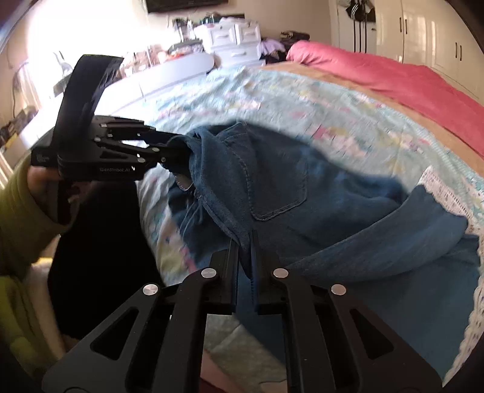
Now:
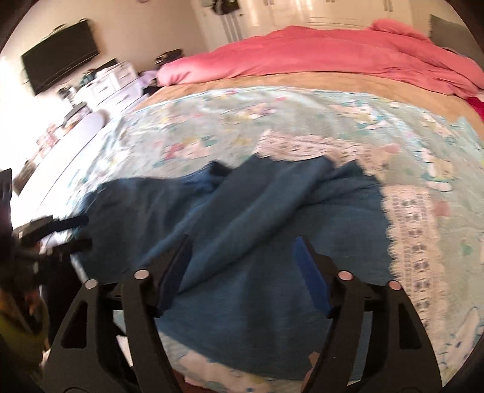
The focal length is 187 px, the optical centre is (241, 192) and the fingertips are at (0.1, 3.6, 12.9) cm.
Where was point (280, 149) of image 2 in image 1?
[437, 191]
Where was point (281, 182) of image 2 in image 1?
[443, 224]
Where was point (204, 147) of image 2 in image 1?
[359, 150]
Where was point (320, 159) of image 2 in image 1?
[464, 219]
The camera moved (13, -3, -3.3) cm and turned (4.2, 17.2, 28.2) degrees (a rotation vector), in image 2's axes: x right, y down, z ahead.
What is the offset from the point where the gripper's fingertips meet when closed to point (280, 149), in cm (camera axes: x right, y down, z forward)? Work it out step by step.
Same point in image 1: (437, 191)
Lens distortion: too large to triangulate
Estimated depth ≈ 27.8 cm
Right of the camera ≈ 5.9 cm
Down from the camera ≈ -6.6 cm
From the fingertips = (right, down, depth) - fingertips = (5.9, -6.6, 27.8) - (0.1, 3.6, 12.9) = (5.8, -10.2, 14.9) cm
Would the fingertips close on that exact spot? no
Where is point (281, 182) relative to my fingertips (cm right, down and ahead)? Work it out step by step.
Same point in image 1: (443, 224)
Lens distortion: too large to triangulate
Estimated depth ≈ 20.8 cm
Right of the camera = (x - centre x) × depth / focal length = (281 - 241) × 20.8 / 187 = 4.4 cm
Down from the camera = (y - centre y) × depth / focal length = (182 - 192) × 20.8 / 187 = -1.1 cm
From the fingertips = (right, down, depth) - fingertips = (4.4, -1.1, 20.8) - (0.1, 3.6, 12.9) = (4.3, -4.7, 7.9) cm
Would the fingertips close on that exact spot? no
